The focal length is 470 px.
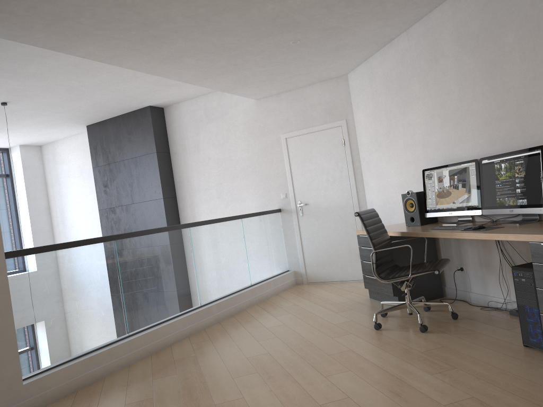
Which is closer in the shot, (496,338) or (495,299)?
(496,338)

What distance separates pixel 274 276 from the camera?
6342 mm

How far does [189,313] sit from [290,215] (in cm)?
242

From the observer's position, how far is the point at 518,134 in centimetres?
355

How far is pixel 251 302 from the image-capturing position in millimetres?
5614

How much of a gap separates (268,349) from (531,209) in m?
2.22

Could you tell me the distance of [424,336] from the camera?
140 inches

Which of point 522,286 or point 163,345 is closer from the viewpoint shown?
point 522,286

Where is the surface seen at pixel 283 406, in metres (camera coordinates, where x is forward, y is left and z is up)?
(2.68, -0.07, -1.16)

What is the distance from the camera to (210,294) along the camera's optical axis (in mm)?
5139

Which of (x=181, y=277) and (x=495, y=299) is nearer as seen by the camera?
(x=495, y=299)

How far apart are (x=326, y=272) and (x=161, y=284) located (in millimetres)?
2639

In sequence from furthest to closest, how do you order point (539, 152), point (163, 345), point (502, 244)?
point (163, 345), point (502, 244), point (539, 152)

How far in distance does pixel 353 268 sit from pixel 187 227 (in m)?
2.44

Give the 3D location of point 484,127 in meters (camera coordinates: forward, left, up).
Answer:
(3.87, -1.76, 0.62)

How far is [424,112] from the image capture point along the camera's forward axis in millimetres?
4631

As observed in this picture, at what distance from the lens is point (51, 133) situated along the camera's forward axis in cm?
830

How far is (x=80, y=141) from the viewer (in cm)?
870

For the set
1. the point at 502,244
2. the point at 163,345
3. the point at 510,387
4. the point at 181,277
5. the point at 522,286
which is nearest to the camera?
the point at 510,387

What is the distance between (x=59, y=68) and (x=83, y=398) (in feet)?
11.8

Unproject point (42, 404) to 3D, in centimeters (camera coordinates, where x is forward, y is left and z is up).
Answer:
(324, 158, -138)

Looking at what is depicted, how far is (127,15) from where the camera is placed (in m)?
3.48

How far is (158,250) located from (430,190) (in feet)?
8.71
